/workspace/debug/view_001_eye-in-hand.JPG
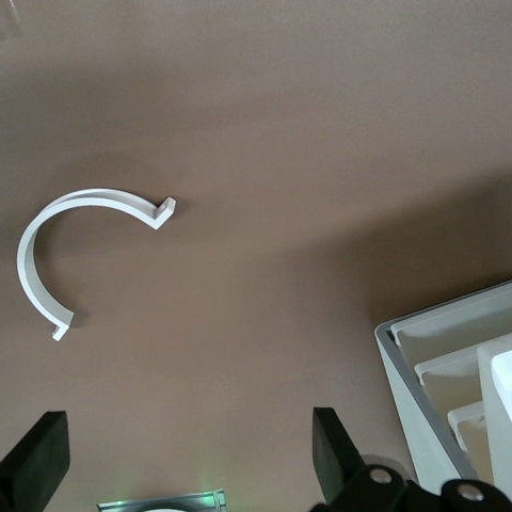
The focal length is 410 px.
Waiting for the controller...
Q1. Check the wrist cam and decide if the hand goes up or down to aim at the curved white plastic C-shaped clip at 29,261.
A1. Needs to go up.

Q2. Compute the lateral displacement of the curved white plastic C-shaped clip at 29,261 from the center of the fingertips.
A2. My estimate is 17.5 centimeters to the left.

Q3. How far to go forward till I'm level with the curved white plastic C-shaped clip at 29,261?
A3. About 24.1 centimeters along the axis.

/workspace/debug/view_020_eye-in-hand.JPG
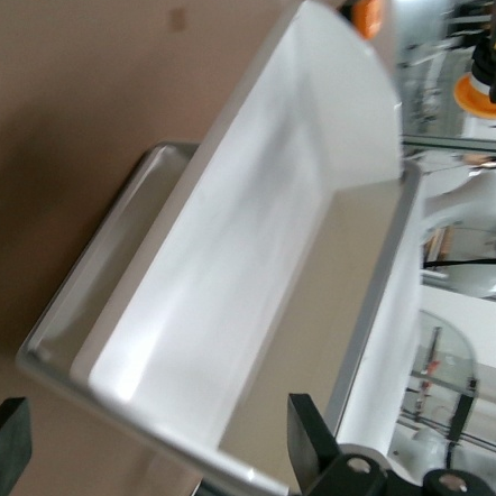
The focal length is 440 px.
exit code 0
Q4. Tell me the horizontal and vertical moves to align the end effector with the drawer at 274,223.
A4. You'd go 8.2 centimeters to the right and 5.7 centimeters up.

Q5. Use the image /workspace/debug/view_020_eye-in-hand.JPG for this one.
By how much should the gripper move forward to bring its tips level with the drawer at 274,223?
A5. Roughly 20.9 centimeters ahead of the tips.

